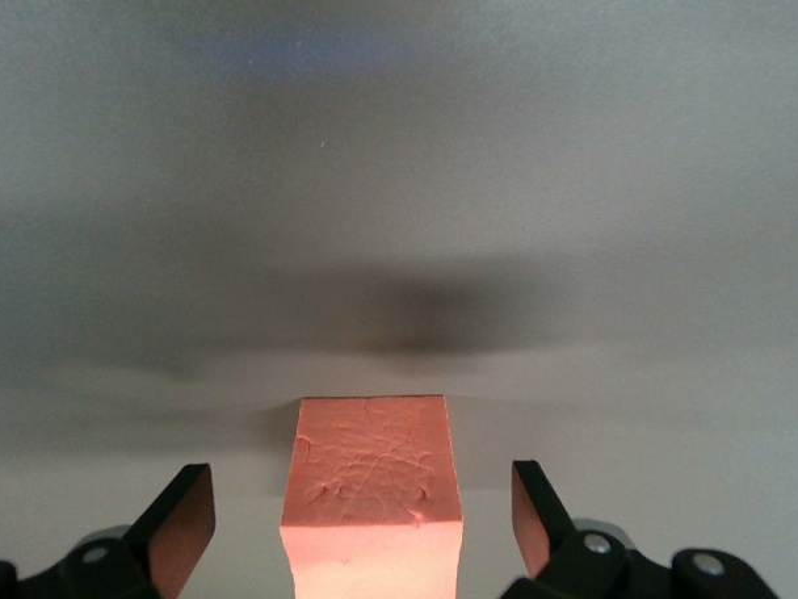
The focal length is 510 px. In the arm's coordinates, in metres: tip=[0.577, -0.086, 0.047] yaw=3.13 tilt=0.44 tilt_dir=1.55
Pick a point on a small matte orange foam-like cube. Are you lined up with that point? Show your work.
Small matte orange foam-like cube: at (372, 527)
Where the gripper would land: (370, 360)
Error right in the image ≈ 0.002 m
Error up in the image ≈ -0.024 m
Image right, in the arm's axes = (cos(yaw), sin(yaw)) = (cos(3.13), sin(3.13)) = (-1.000, 0.012)
Image up, in the arm's axes = (-sin(yaw), cos(yaw)) = (-0.012, -1.000)
Move = error right * image right + error up * image up = 0.002 * (-1.000, 0.012) + (-0.024) * (-0.012, -1.000) = (-0.002, 0.024) m
Goal = tip + move = (0.577, -0.086) + (-0.002, 0.024) = (0.575, -0.062) m
Distance to move = sqrt((-0.002)^2 + 0.024^2) = 0.024 m
Lined up (within 0.02 m)? 0.024 >= 0.02, so no
